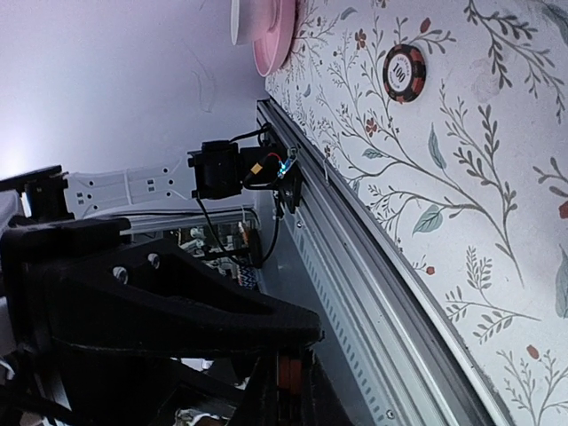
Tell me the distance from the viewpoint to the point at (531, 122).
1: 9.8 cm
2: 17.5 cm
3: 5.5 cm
1
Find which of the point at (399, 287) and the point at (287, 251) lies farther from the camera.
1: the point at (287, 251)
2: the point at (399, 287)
1
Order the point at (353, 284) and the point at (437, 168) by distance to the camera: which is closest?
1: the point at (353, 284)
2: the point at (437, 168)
2
